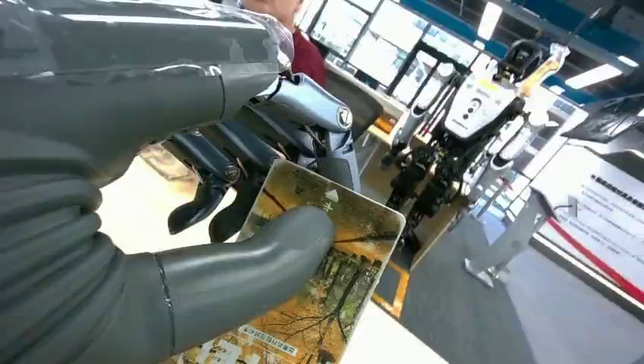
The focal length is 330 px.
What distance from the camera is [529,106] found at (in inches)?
67.09

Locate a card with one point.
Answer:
(319, 291)
